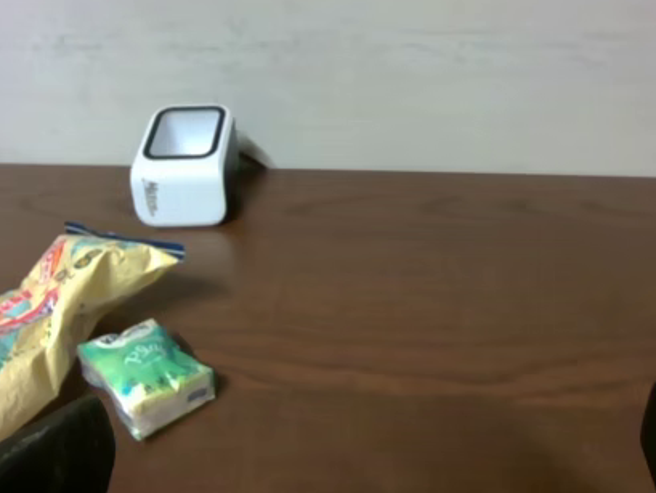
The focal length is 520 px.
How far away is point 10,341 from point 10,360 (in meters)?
0.016

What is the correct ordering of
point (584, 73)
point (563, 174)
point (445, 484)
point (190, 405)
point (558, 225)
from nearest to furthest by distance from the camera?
point (445, 484) < point (190, 405) < point (558, 225) < point (584, 73) < point (563, 174)

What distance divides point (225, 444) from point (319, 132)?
0.398 m

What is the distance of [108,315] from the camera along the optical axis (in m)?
0.405

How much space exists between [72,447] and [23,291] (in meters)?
0.346

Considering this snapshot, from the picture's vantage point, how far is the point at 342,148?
2.004 ft

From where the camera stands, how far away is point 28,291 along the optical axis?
0.382 meters

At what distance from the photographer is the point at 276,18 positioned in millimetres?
551

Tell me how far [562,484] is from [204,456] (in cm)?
19.0

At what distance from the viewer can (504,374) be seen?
32.1 cm

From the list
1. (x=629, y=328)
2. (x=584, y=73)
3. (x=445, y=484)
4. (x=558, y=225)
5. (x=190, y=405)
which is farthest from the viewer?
(x=584, y=73)

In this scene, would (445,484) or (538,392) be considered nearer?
(445,484)

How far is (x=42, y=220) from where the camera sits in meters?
0.552

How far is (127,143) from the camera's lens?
2.148ft

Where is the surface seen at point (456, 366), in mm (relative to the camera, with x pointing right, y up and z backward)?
(84, -78, -331)

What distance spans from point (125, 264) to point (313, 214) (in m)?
0.220

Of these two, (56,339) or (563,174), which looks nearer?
(56,339)

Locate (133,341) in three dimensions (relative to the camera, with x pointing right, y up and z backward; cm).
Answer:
(-11.6, -5.7, -32.3)

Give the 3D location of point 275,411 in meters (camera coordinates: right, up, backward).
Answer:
(-0.031, -0.098, -0.311)

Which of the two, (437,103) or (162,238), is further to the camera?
(437,103)

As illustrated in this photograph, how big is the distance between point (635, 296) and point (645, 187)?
0.215 m

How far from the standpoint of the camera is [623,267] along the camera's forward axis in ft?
1.350

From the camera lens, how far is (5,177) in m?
0.663
